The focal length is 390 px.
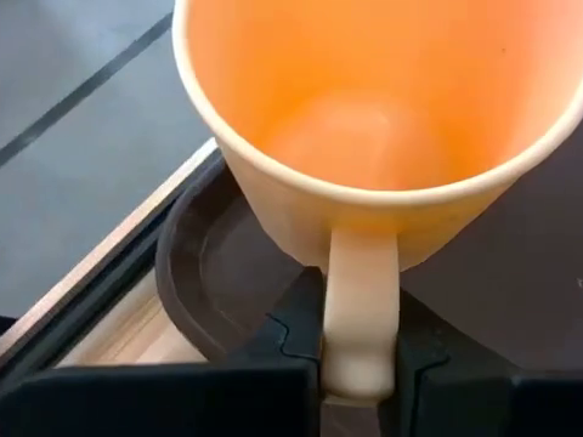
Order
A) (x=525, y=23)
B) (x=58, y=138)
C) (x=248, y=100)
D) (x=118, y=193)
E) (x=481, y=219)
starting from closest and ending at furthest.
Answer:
(x=525, y=23), (x=248, y=100), (x=481, y=219), (x=118, y=193), (x=58, y=138)

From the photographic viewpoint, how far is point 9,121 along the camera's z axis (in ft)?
4.930

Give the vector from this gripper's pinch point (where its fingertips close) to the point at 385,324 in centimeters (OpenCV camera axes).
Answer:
(0.1, 0.0, -3.4)

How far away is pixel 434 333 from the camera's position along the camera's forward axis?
0.068 meters

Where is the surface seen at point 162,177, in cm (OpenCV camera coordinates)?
(-41.6, -13.2, 130.0)

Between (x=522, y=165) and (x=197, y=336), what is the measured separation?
19.7cm

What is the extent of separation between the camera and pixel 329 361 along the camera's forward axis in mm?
73

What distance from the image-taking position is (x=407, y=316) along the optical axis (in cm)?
7.6

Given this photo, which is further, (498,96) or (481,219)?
(481,219)

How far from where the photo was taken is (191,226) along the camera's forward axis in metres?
0.259

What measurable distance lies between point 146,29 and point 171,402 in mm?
1835

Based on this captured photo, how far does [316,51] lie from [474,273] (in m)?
0.165

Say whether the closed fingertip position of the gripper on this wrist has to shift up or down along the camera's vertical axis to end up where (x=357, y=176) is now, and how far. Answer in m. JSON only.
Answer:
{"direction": "up", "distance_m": 0.035}

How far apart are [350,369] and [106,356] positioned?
0.222 metres

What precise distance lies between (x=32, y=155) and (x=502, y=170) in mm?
1663

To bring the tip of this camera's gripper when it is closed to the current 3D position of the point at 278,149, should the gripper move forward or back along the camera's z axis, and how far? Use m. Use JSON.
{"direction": "forward", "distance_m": 0.038}

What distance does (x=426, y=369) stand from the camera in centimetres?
5.9

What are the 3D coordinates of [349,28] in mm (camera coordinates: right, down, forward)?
(19, -64, 131)

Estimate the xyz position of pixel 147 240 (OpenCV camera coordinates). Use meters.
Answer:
(-0.092, 0.015, 0.259)

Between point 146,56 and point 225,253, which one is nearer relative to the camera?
point 225,253

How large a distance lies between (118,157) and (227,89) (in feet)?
4.535

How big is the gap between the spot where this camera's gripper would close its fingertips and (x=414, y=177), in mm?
54

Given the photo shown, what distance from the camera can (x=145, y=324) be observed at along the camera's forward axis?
0.822 ft

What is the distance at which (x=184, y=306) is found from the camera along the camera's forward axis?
233 millimetres

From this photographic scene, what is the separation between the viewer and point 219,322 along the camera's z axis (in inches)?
9.33

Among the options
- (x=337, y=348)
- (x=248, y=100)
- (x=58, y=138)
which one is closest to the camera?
(x=337, y=348)
